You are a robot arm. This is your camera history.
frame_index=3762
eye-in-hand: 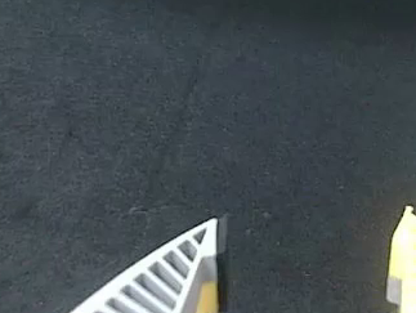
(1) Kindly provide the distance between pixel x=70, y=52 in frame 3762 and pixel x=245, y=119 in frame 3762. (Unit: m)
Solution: Straight line: 0.112 m.
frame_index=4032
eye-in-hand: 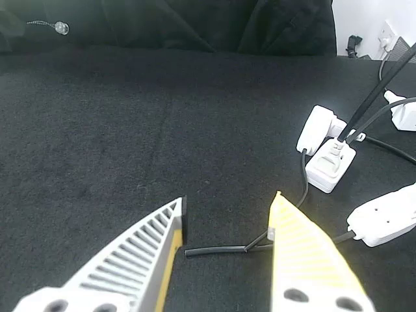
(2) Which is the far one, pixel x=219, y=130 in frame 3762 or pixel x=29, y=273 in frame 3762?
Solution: Pixel x=219, y=130 in frame 3762, it's more distant.
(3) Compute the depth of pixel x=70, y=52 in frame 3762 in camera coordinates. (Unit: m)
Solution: About 0.347 m.
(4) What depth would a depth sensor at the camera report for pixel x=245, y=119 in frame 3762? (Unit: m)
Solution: About 0.319 m from the camera.
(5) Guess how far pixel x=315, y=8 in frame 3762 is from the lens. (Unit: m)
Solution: 0.396 m or so.
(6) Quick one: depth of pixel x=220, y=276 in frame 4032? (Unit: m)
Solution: Roughly 0.216 m.
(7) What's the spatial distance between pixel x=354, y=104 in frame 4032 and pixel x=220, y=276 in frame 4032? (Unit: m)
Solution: roughly 0.264 m
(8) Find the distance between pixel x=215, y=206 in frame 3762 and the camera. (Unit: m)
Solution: The camera is 0.279 m from pixel x=215, y=206 in frame 3762.
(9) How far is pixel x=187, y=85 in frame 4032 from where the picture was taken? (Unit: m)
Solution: Depth: 0.374 m.
